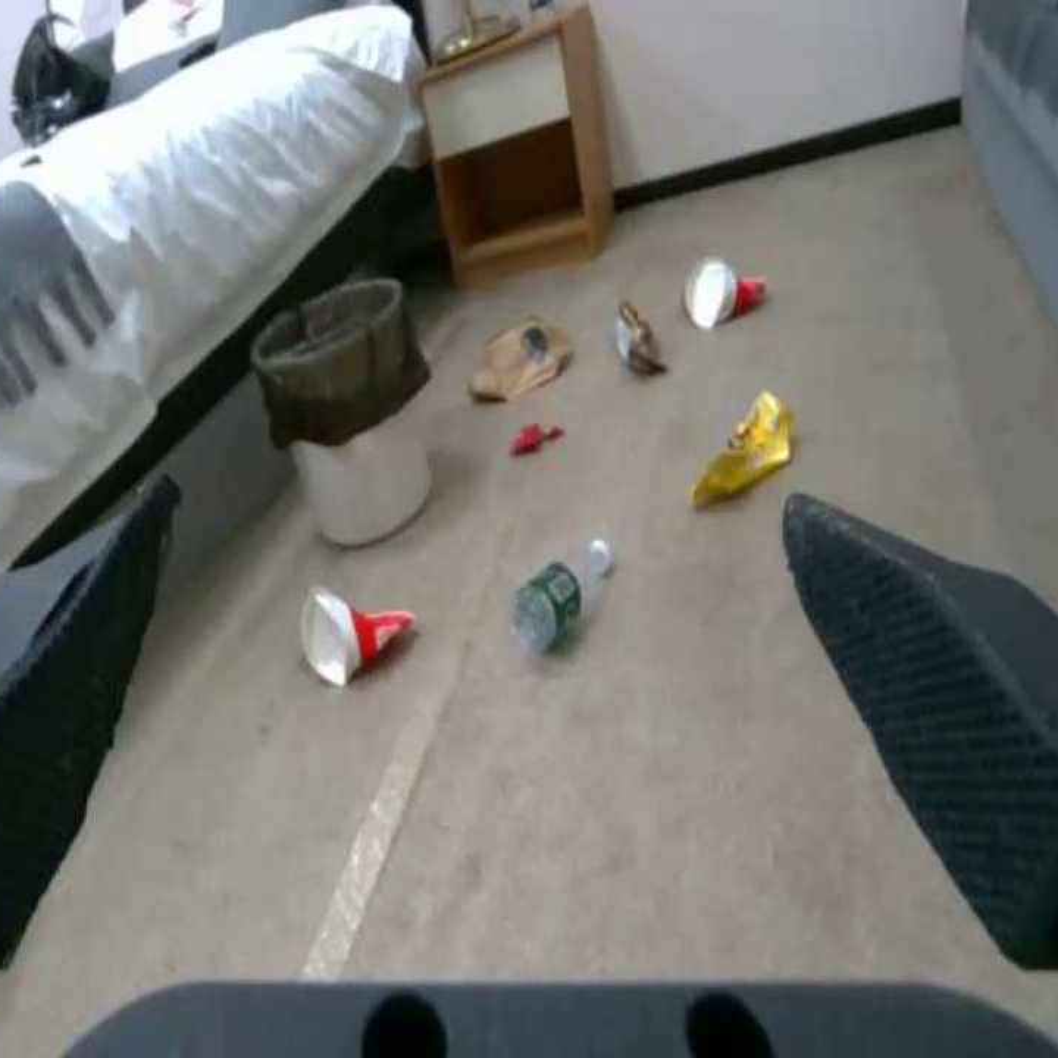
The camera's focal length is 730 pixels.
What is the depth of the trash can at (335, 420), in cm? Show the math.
True size: about 21.8 cm
Edges: (273, 442), (413, 394)
Apparent size = sqrt((413 - 273)^2 + (442 - 394)^2) = 148 px
Distance from the camera = focal length * true size / apparent size = 730 * 21.8 / 148 = 107.5 cm
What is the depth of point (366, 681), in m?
0.916
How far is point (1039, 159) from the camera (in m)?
0.967
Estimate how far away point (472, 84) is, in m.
1.752
